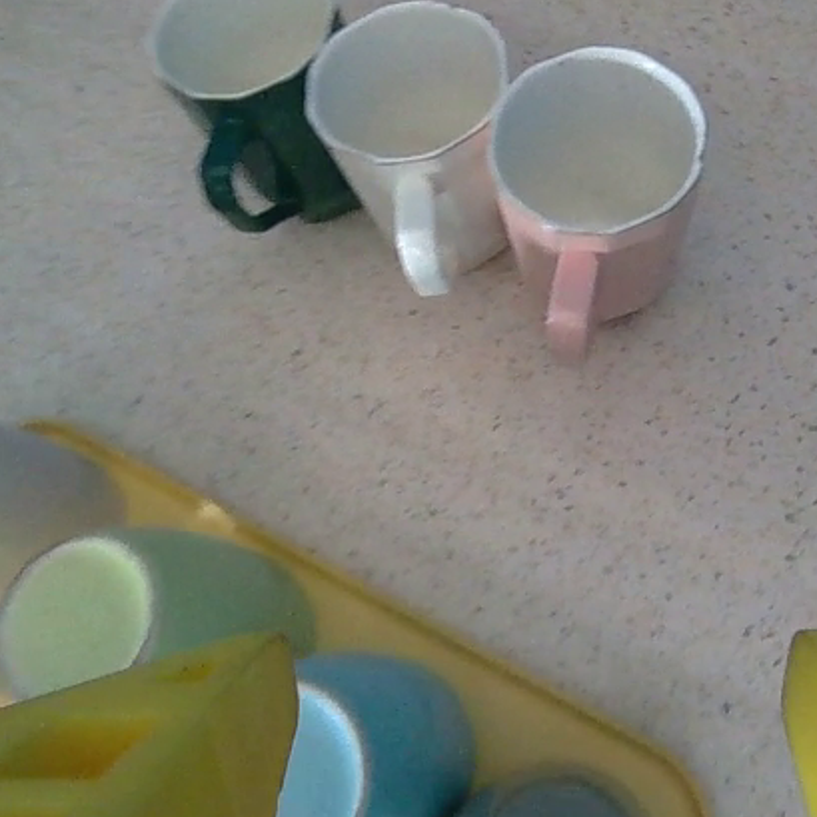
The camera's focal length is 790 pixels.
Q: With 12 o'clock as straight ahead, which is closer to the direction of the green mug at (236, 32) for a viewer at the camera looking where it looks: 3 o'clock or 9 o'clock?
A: 9 o'clock
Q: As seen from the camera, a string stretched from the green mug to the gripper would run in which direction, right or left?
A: right
